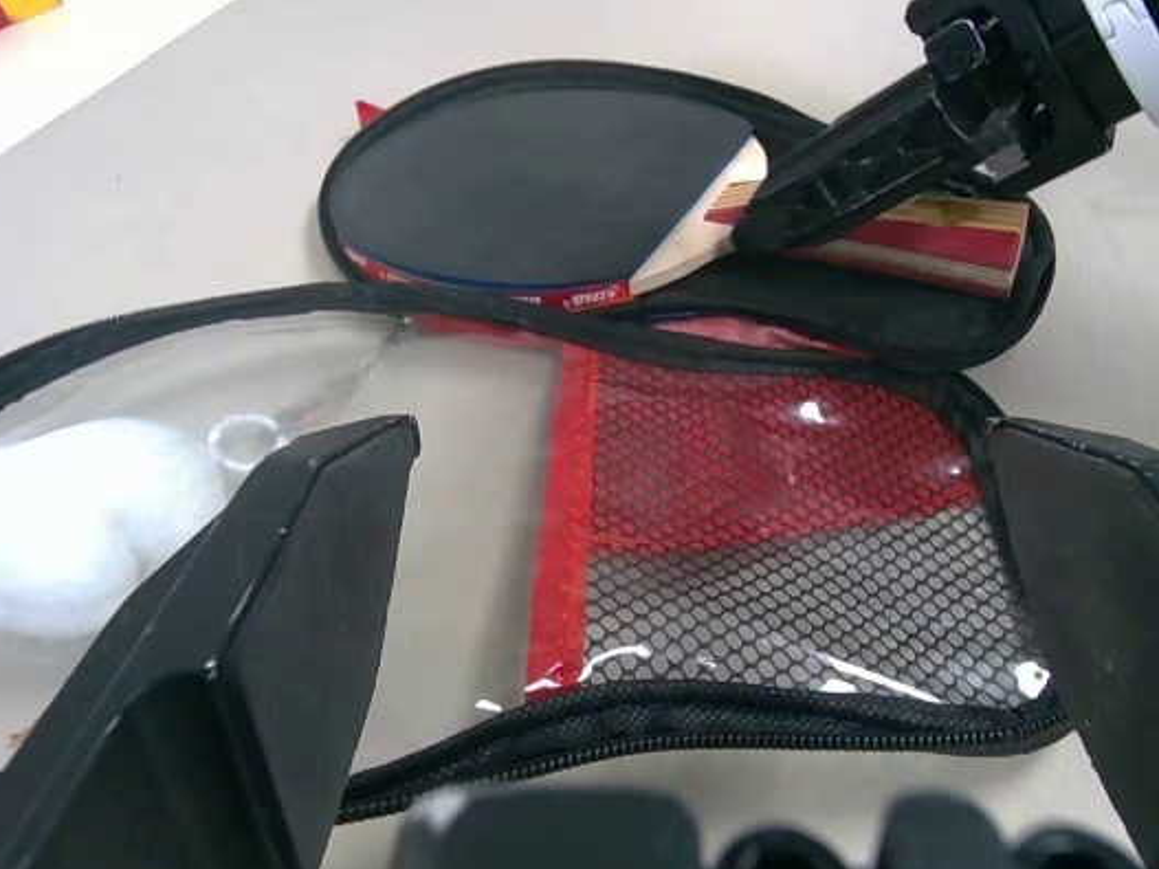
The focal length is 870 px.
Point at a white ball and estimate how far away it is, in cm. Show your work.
Location: (51, 500)
Endpoints: (79, 423), (79, 636)
Size in pixels = 636 − 423 = 213 px
Actual size ≈ 5.0 cm
Distance from the camera = focal length × actual size / size in pixels = 870 × 5.0 / 213 = 20.4 cm
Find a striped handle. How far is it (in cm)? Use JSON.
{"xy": [946, 245], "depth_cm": 25.7}
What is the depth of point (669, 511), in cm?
20.7
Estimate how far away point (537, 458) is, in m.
0.241
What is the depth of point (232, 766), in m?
0.062
